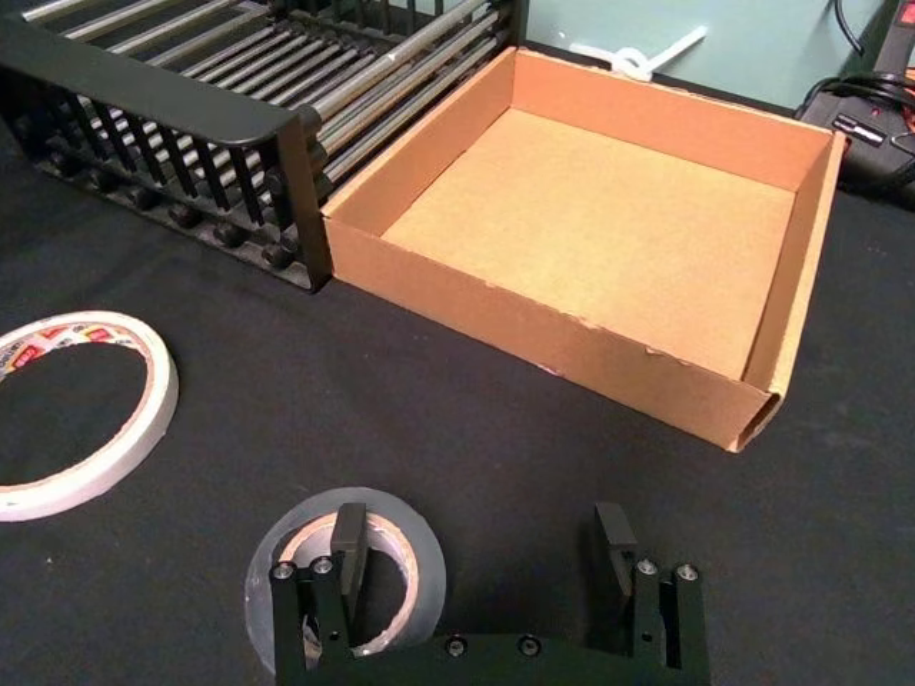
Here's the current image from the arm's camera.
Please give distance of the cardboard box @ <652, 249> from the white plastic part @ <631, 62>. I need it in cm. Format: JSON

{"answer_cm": 20.5}

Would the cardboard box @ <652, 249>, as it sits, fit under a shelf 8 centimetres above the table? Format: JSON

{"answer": true}

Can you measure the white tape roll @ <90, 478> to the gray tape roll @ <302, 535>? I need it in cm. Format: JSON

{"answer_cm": 8.8}

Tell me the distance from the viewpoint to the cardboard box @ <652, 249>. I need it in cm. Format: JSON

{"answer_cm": 29.6}

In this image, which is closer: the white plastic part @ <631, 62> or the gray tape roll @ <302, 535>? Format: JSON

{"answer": "gray tape roll"}

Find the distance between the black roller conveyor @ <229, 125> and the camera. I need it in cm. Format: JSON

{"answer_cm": 20.4}

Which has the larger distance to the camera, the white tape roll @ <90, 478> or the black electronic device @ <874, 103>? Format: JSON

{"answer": "black electronic device"}

